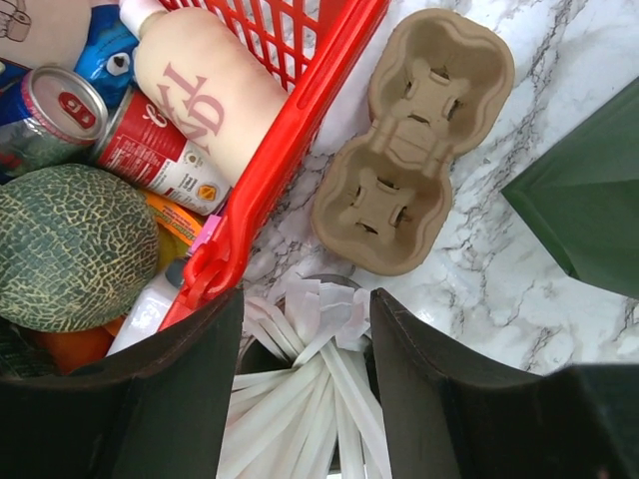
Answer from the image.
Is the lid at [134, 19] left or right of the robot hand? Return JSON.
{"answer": "left"}
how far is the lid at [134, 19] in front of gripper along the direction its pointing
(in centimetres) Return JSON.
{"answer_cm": 21.6}
